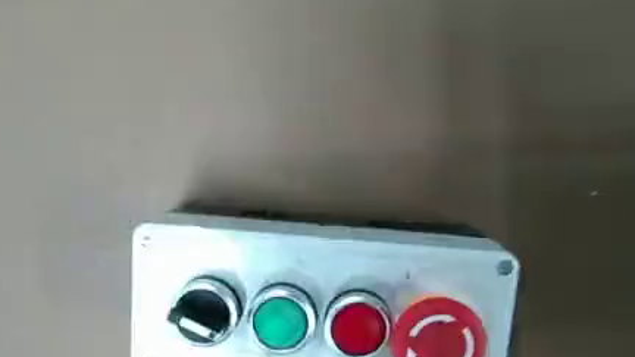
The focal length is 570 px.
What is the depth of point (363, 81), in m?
0.300
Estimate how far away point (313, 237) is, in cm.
24.9
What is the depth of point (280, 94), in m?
0.302
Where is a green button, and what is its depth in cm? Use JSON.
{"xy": [281, 321], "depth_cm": 24.1}
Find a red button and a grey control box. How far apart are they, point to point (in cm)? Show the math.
Red button: pixel (359, 326), depth ≈ 24.1 cm
Grey control box: pixel (322, 309), depth ≈ 25.0 cm
Offset in the image plane ≈ 1.7 cm
Depth offset = 25.0 - 24.1 = 0.9 cm
Straight-line distance = √(offset in the image plane² + depth offset²) = √(1.7² + 0.9²) = 1.9 cm
